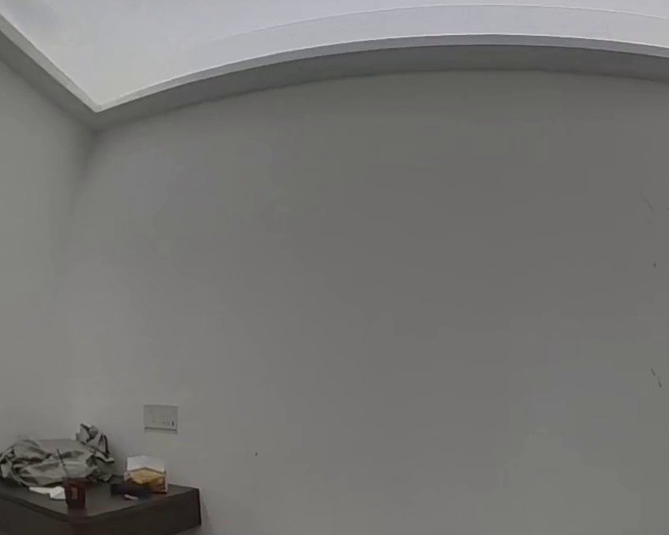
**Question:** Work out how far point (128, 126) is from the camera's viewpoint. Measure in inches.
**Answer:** 89.4 inches

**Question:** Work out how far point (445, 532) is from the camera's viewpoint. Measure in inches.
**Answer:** 49.8 inches

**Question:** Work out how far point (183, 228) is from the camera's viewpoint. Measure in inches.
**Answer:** 75.8 inches

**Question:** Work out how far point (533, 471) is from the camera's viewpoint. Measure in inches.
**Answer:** 48.3 inches

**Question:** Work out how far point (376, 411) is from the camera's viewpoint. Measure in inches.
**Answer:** 57.1 inches

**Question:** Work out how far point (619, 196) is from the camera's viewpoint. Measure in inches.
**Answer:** 54.7 inches

